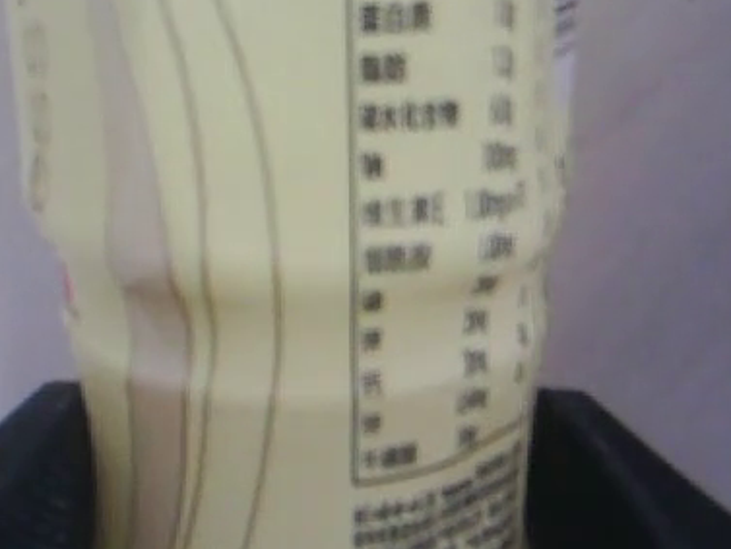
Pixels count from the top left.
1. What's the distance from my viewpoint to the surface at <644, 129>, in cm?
14.1 centimeters
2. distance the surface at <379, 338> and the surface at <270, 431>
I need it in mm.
14 millimeters
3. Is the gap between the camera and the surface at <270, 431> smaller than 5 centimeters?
no
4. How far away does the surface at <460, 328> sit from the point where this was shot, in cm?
9.2 centimeters
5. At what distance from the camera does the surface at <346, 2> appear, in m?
0.082 meters
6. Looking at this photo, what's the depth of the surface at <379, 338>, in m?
0.089 meters
